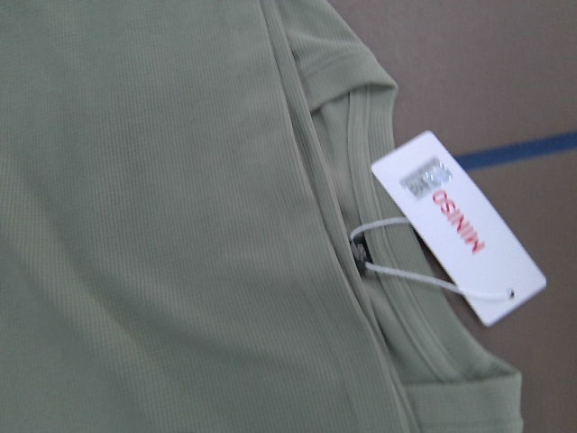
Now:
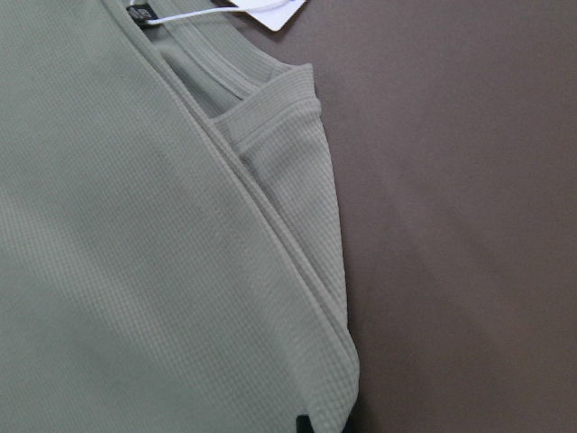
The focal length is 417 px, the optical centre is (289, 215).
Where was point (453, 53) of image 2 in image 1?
out of view
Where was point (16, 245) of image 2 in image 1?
out of view
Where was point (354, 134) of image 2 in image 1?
out of view
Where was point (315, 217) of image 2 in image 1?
out of view
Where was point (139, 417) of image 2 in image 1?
out of view
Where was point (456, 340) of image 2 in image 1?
out of view
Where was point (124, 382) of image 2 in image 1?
out of view
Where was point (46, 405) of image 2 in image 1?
out of view
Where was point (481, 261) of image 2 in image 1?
out of view
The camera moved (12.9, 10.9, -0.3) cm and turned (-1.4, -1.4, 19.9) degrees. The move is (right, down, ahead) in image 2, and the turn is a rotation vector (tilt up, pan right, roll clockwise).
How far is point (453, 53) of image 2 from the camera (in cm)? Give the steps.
Match in image 1: out of view, so can't triangulate
Depth by eye ≈ 19.0 cm
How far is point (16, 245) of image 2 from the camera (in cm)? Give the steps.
Match in image 1: out of view, so can't triangulate
Depth by eye ≈ 19.9 cm
